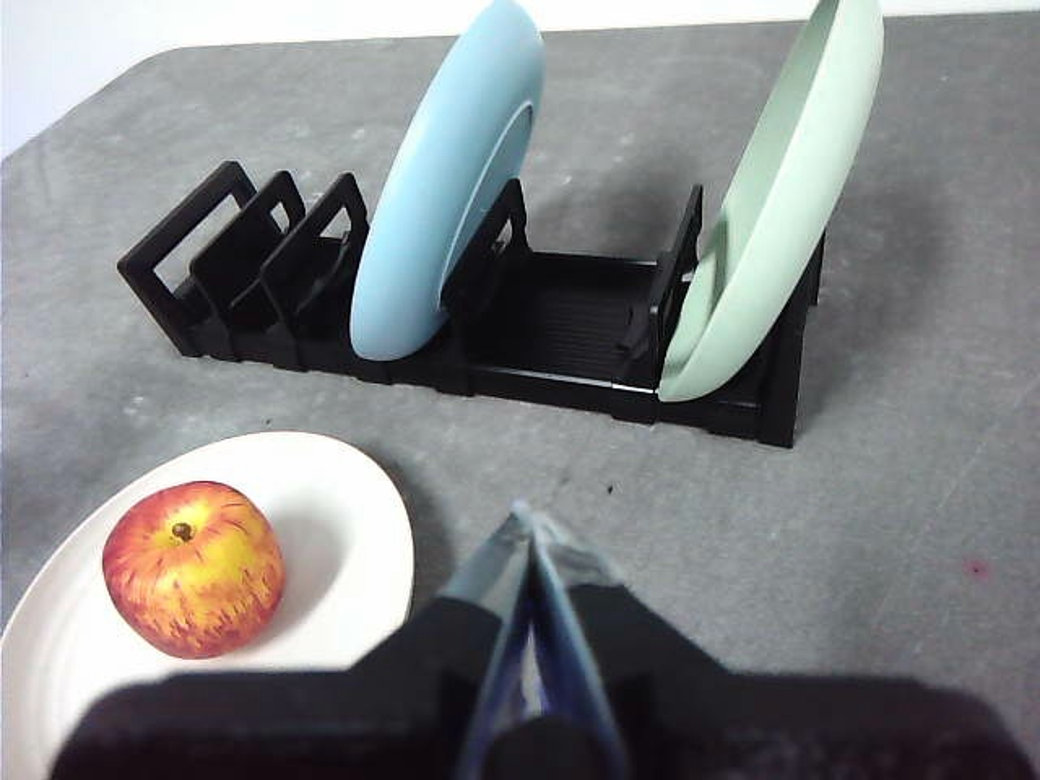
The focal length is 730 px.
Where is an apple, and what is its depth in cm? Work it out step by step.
Pixel: (192, 567)
Edges: (133, 506), (258, 631)
Size in the image = sqrt((258 - 133)^2 + (631 - 506)^2) = 177 px
Real size ≈ 7.7 cm
Depth = focal length * real size / size in the image = 730 * 7.7 / 177 = 31.8 cm
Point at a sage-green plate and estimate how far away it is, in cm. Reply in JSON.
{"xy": [792, 171], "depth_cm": 24.2}
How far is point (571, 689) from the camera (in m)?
0.090
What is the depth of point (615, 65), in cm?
67.4
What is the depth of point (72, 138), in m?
0.811
